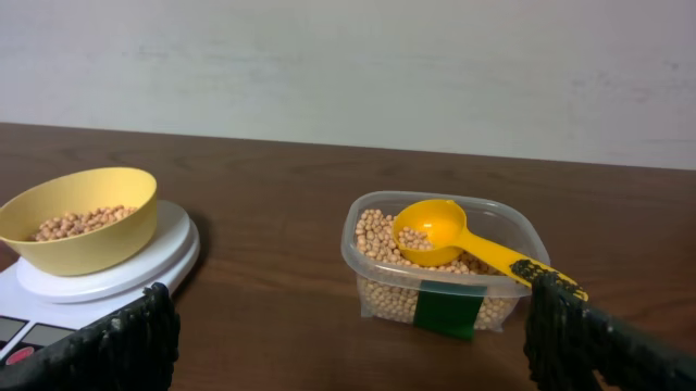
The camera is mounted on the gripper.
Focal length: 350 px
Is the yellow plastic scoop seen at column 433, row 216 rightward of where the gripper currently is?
Yes.
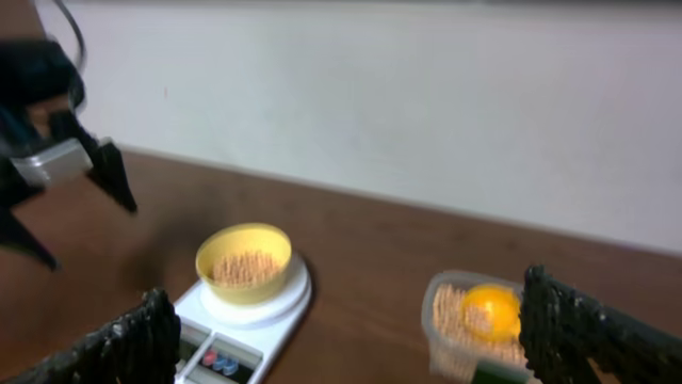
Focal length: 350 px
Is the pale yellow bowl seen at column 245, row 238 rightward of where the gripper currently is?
No.
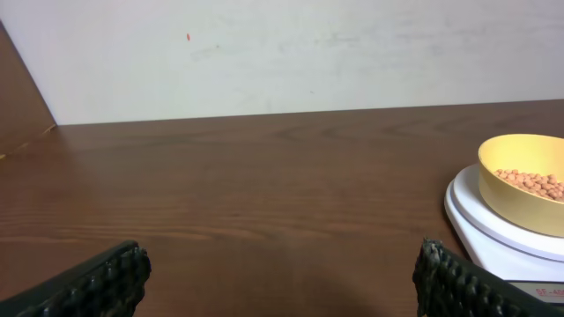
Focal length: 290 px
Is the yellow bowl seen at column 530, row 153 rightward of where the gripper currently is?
Yes.
